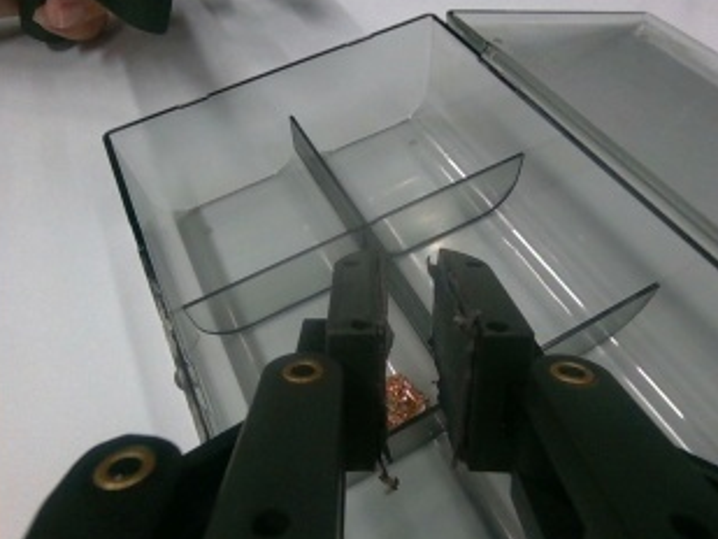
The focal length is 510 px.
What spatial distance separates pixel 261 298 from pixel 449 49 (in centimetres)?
10.8

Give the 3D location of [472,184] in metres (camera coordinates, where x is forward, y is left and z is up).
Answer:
(0.164, -0.037, 0.028)

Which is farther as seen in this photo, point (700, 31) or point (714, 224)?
point (700, 31)

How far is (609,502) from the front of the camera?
0.048 metres

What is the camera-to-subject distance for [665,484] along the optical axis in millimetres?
50

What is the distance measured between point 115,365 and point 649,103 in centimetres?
23.2

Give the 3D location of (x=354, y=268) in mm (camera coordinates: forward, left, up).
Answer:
(97, 1, 0)

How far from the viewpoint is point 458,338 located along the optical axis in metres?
0.082

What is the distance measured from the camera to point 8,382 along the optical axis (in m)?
0.164

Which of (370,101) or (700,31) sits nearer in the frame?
(370,101)

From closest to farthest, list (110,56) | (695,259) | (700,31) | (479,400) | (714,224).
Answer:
(479,400) < (695,259) < (714,224) < (700,31) < (110,56)

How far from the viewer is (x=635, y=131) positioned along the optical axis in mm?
204

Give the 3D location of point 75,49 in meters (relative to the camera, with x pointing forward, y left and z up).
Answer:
(0.271, 0.153, 0.119)

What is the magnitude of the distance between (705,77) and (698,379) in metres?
0.155

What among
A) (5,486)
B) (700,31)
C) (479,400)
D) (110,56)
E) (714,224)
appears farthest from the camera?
(110,56)

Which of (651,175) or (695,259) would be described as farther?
(651,175)

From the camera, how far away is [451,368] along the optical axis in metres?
0.086

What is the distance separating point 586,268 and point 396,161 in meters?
0.083

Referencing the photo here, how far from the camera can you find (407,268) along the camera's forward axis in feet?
0.567

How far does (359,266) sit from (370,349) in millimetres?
24

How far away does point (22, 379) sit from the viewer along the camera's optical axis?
0.165m

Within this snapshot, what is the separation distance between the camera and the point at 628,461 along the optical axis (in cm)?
5.4

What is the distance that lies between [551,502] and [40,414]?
156mm
